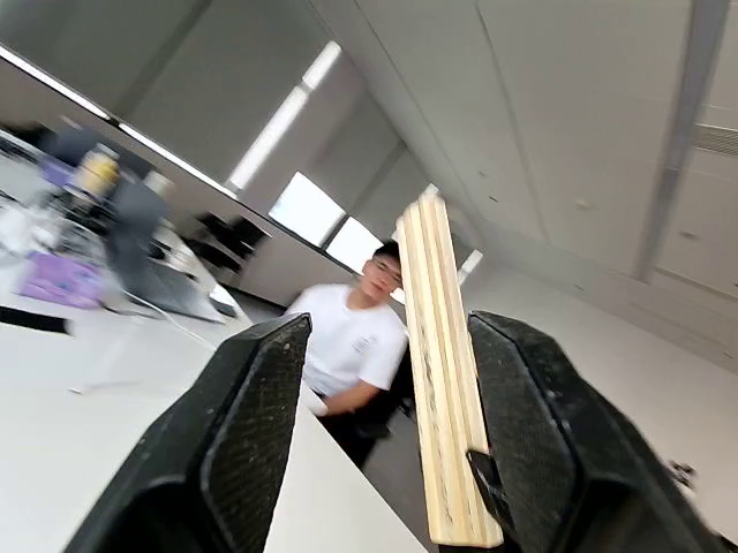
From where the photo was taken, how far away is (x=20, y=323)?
1.692 ft

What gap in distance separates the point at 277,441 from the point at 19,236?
0.892 metres

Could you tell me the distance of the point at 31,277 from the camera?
580mm

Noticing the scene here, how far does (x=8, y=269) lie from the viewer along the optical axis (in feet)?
1.970

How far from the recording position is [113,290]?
773mm

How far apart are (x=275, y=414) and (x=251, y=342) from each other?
1.6cm

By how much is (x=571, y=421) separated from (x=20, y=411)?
565mm

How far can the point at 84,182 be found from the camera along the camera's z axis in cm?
110.9

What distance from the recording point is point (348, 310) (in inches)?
47.08

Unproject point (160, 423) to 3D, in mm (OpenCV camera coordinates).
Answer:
(-36, 20, 57)

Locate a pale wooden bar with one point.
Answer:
(444, 370)

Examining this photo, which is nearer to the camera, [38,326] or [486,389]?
[486,389]

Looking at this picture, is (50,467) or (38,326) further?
(38,326)

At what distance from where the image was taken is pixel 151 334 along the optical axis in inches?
28.00

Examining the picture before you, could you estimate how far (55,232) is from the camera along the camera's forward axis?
27.15 inches

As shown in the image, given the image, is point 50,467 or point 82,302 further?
point 82,302

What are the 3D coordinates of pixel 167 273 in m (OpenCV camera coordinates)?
(-0.642, -0.077, 1.054)
